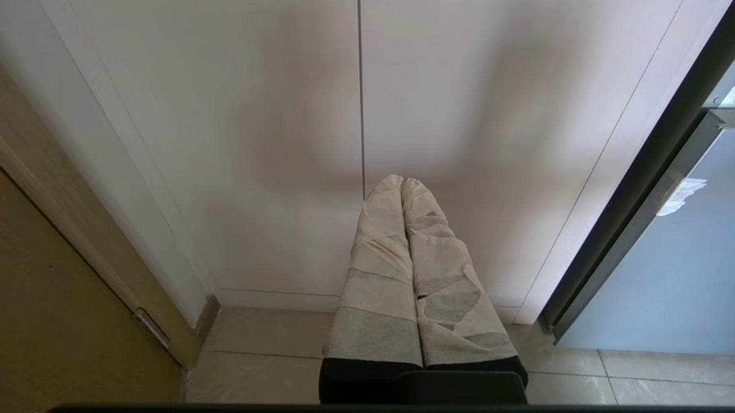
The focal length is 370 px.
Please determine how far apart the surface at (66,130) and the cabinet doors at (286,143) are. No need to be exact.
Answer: roughly 14 inches
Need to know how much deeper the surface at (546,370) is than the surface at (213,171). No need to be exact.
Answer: roughly 11 inches
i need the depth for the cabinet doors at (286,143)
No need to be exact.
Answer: roughly 29 inches
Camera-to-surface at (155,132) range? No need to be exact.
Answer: roughly 29 inches
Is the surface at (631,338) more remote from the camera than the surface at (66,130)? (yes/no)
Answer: yes
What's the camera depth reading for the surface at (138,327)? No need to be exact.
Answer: roughly 32 inches
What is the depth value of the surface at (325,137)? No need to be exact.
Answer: roughly 28 inches
